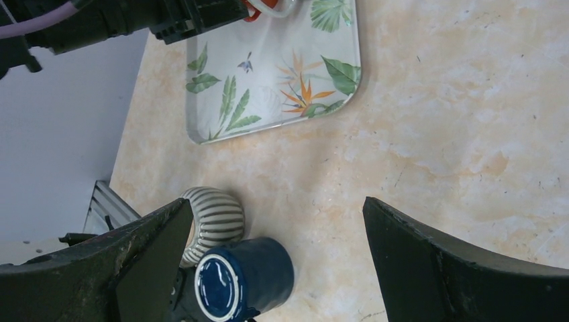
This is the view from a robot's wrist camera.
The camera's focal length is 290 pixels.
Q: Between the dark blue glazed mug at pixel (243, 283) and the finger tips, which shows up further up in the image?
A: the finger tips
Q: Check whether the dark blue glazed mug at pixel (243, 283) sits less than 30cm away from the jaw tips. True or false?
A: true
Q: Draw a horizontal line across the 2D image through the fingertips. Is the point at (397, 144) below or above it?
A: above
